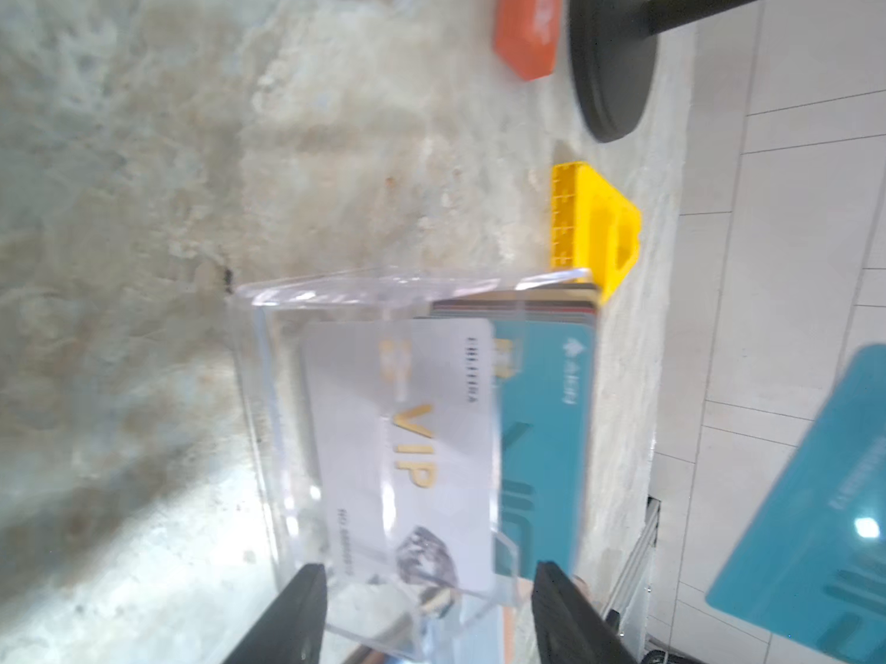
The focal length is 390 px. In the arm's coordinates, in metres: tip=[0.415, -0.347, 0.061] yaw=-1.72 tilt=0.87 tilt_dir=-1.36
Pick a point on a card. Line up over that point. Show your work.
Card: at (424, 523)
Going straight down, the gripper lands at: (305, 498)
Offset right in the image ≈ 0.021 m
Offset up in the image ≈ -0.005 m
Image right, in the arm's axes = (cos(yaw), sin(yaw)) = (cos(-1.72), sin(-1.72)) = (-0.149, -0.989)
Image up, in the arm's axes = (-sin(yaw), cos(yaw)) = (0.989, -0.149)
Move = offset right × image right + offset up × image up = 0.021 × (-0.149, -0.989) + (-0.005) × (0.989, -0.149) = (-0.008, -0.020) m
Target = tip + move = (0.415, -0.347) + (-0.008, -0.020) = (0.407, -0.367) m
Distance to move = √((-0.008)² + (-0.020)²) = 0.022 m
Lined up already (within 0.02 m)? 0.022 ≥ 0.02, so no
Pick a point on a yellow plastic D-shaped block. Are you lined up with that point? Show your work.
Yellow plastic D-shaped block: at (597, 221)
Going straight down, the gripper lands at: (305, 498)
Offset right in the image ≈ 0.216 m
Offset up in the image ≈ 0.097 m
Image right, in the arm's axes = (cos(yaw), sin(yaw)) = (cos(-1.72), sin(-1.72)) = (-0.149, -0.989)
Image up, in the arm's axes = (-sin(yaw), cos(yaw)) = (0.989, -0.149)
Move = offset right × image right + offset up × image up = 0.216 × (-0.149, -0.989) + 0.097 × (0.989, -0.149) = (0.064, -0.228) m
Target = tip + move = (0.415, -0.347) + (0.064, -0.228) = (0.479, -0.575) m
Distance to move = √(0.064² + (-0.228)²) = 0.237 m
Lined up (within 0.02 m)? 0.237 ≥ 0.02, so no
